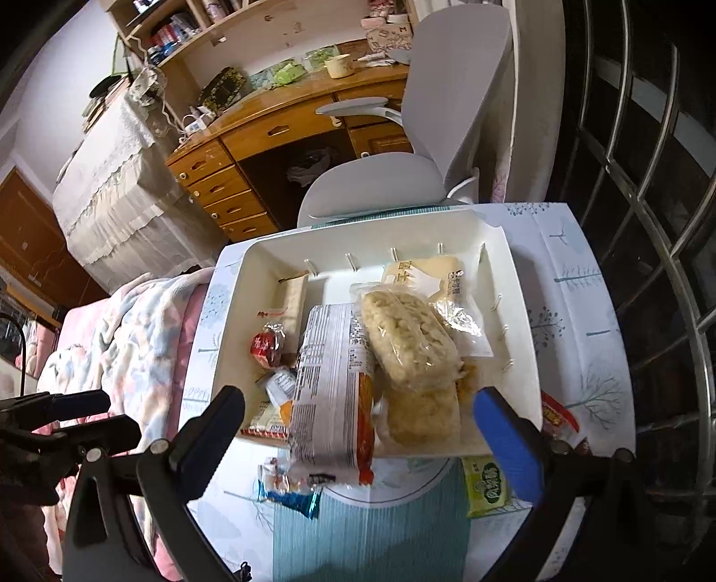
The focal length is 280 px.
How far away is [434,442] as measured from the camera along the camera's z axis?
0.19m

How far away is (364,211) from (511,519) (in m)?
0.47

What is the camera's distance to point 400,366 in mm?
200

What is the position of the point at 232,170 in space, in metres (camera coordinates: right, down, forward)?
(-0.557, -0.604, 1.002)

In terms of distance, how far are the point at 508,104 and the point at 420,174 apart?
17.68 inches

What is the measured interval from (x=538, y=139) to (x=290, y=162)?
1.37 meters

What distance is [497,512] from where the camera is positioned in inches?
8.06

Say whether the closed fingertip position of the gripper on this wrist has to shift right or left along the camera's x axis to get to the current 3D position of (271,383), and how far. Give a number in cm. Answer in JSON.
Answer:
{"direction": "left", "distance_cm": 10.5}

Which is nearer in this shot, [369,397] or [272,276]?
[369,397]

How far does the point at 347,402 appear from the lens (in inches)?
7.52

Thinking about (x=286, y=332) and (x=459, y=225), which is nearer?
(x=459, y=225)

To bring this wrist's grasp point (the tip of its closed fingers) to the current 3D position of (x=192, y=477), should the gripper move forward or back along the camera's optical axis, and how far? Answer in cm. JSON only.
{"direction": "back", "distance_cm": 6.9}

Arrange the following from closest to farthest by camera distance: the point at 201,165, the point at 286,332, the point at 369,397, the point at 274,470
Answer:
the point at 369,397
the point at 274,470
the point at 286,332
the point at 201,165

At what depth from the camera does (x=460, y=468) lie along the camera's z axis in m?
0.24

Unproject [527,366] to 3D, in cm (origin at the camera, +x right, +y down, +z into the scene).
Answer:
(14.6, 5.1, 20.2)

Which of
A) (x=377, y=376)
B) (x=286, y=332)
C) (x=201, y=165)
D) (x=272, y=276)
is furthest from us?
(x=201, y=165)

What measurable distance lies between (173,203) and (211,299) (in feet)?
3.52

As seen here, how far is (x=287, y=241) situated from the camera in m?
0.34

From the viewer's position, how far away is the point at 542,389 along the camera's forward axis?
0.25 meters

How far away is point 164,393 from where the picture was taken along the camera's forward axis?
1.723 feet

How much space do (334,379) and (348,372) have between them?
1.2cm

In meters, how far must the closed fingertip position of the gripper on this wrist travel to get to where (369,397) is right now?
0.08

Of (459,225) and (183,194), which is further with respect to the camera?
(183,194)

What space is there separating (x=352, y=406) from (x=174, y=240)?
1.53 metres

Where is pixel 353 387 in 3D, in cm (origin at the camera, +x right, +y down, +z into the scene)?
(-0.4, 5.9, 19.9)

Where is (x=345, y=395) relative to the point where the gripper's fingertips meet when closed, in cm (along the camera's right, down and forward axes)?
(-1.1, 2.8, 6.7)

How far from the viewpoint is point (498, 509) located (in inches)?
8.15
